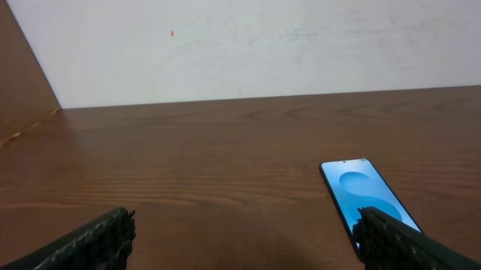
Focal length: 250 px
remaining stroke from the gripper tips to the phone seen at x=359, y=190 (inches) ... 7.0
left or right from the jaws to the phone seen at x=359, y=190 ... right
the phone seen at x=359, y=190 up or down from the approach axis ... down
